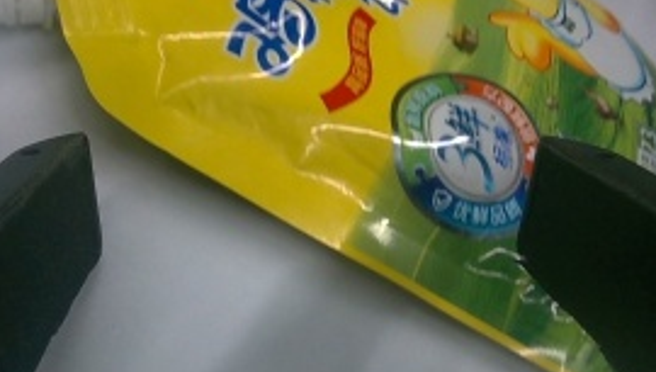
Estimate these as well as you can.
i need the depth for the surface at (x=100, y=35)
Approx. 10.1 cm.
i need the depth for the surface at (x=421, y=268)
Approx. 11.6 cm.
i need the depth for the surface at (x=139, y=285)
Approx. 9.5 cm.
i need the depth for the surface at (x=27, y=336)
Approx. 6.4 cm.
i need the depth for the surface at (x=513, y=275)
Approx. 12.3 cm.
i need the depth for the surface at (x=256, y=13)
Approx. 11.6 cm.
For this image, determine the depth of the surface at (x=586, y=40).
Approx. 16.4 cm.
